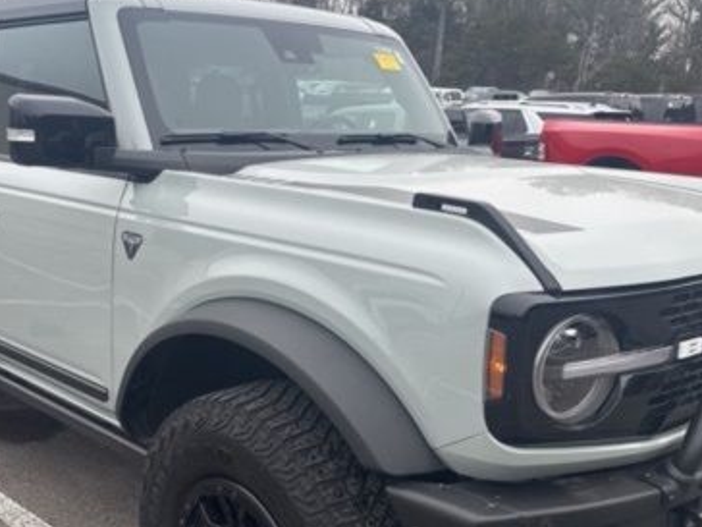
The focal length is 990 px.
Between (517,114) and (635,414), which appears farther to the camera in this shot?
(517,114)

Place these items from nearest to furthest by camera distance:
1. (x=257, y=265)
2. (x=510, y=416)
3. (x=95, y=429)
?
(x=510, y=416) < (x=257, y=265) < (x=95, y=429)

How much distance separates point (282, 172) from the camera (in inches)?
117

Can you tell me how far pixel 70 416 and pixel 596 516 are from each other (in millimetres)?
1989

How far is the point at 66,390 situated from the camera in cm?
345

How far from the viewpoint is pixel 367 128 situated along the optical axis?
3830 millimetres

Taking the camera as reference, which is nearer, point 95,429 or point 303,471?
point 303,471

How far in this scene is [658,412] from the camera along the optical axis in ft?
7.74

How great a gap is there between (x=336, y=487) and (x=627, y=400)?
0.70 meters

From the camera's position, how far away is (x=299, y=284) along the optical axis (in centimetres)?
247

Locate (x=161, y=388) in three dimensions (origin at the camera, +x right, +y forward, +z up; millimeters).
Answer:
(-601, 3077, -396)

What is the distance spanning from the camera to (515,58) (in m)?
53.1

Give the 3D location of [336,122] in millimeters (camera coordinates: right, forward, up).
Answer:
(-56, 3725, 523)

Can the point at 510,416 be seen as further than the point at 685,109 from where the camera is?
No

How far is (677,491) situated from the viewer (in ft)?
7.48

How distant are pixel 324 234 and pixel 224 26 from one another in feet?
4.73

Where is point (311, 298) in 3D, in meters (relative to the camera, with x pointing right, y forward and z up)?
(-0.10, 2.44, -0.09)

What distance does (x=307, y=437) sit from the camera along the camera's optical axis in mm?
2390

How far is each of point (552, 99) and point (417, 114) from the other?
28.6 meters

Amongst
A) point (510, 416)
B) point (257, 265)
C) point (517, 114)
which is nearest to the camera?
point (510, 416)

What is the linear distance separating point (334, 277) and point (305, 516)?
1.90 ft

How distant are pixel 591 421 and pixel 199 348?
1.19 meters

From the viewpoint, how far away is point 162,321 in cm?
284
